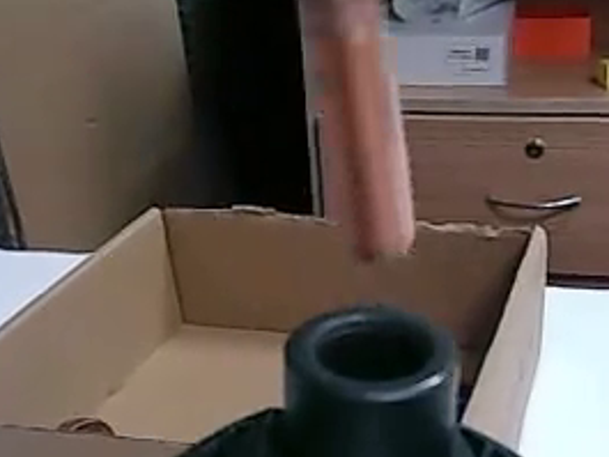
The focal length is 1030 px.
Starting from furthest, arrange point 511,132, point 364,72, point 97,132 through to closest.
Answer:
point 97,132 > point 511,132 > point 364,72

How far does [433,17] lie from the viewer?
135.7 centimetres

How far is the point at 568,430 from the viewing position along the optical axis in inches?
13.65

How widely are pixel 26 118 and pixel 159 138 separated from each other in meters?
0.34

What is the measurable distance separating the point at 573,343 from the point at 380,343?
11.43 inches

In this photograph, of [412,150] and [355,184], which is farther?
[412,150]

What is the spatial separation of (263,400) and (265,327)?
0.185 ft

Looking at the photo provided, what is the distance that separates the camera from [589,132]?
3.911 feet

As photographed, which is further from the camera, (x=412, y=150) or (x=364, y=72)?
(x=412, y=150)

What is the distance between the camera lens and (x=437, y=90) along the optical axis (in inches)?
50.03

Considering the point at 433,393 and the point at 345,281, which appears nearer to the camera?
the point at 433,393

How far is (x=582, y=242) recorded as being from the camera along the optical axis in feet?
4.12

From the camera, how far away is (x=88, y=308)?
36.7cm

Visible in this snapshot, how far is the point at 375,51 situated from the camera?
115mm

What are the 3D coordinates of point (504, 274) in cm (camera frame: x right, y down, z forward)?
(7.5, 1.7, 38.2)

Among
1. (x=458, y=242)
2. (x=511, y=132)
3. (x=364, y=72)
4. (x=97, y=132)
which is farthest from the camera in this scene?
(x=97, y=132)

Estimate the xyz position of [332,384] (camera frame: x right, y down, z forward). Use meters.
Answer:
(0.003, 0.018, 0.120)

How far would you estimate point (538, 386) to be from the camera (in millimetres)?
375

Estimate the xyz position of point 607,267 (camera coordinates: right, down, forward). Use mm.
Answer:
(378, 48, 1263)

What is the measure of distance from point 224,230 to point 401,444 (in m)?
0.30

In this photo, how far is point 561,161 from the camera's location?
1.22 meters

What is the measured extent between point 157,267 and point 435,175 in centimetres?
87.7

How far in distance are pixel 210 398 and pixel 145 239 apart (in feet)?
0.23
